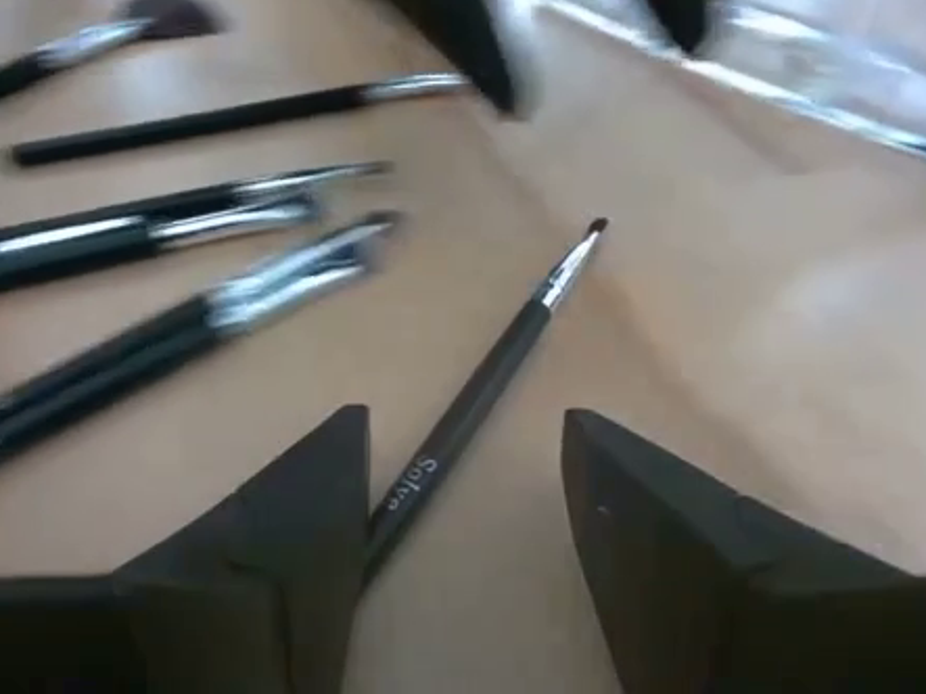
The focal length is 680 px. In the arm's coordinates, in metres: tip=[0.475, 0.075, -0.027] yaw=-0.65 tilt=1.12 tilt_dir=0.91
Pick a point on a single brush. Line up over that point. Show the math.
Single brush: at (435, 467)
Where the gripper would land: (468, 480)
Gap right in the image ≈ -0.006 m
Gap up in the image ≈ 0.001 m
Image right, in the arm's axes = (cos(yaw), sin(yaw)) = (cos(-0.65), sin(-0.65)) = (0.796, -0.605)
Image up, in the arm's axes = (-sin(yaw), cos(yaw)) = (0.605, 0.796)
Move = gap right × image right + gap up × image up = -0.006 × (0.796, -0.605) + 0.001 × (0.605, 0.796) = (-0.004, 0.004) m
New position = tip + move = (0.475, 0.075) + (-0.004, 0.004) = (0.471, 0.079) m
Length of the move = √((-0.004)² + 0.004²) = 0.006 m
Already lined up (within 0.02 m)? 0.006 < 0.02, so yes
